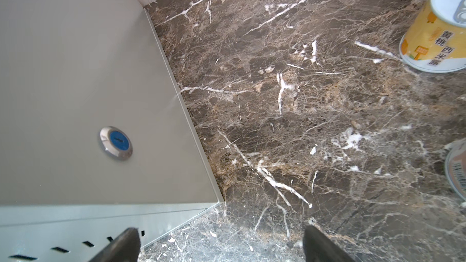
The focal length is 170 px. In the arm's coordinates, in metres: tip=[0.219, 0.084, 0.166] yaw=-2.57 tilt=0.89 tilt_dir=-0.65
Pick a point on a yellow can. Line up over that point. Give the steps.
Yellow can: pixel (422, 40)
Spot straight below the gripper: (264, 217)
Gap right in the picture ≈ 0.198 m
Gap up in the picture ≈ 0.178 m
Picture right, in the arm's axes = (cos(yaw), sin(yaw)) = (cos(-2.57), sin(-2.57)) = (-0.841, -0.541)
Picture up, in the arm's axes = (-sin(yaw), cos(yaw)) = (0.541, -0.841)
Move = gap right · picture right + gap up · picture up = 0.198 · (-0.841, -0.541) + 0.178 · (0.541, -0.841) = (-0.070, -0.257) m
New position = tip + move = (0.219, 0.084) + (-0.070, -0.257) = (0.149, -0.173) m
Length of the move = √((-0.070)² + (-0.257)²) = 0.266 m
Lined up to begin with (within 0.02 m)? 0.266 ≥ 0.02, so no
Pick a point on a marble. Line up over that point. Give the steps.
Marble: pixel (327, 128)
Spot straight below the gripper: (264, 217)
Gap right in the picture ≈ 0.094 m
Gap up in the picture ≈ 0.106 m
Picture right, in the arm's axes = (cos(yaw), sin(yaw)) = (cos(-2.57), sin(-2.57)) = (-0.841, -0.541)
Picture up, in the arm's axes = (-sin(yaw), cos(yaw)) = (0.541, -0.841)
Move = gap right · picture right + gap up · picture up = 0.094 · (-0.841, -0.541) + 0.106 · (0.541, -0.841) = (-0.022, -0.140) m
New position = tip + move = (0.219, 0.084) + (-0.022, -0.140) = (0.197, -0.056) m
Length of the move = √((-0.022)² + (-0.140)²) = 0.142 m
Lined up to begin with (within 0.02 m)? 0.142 ≥ 0.02, so no
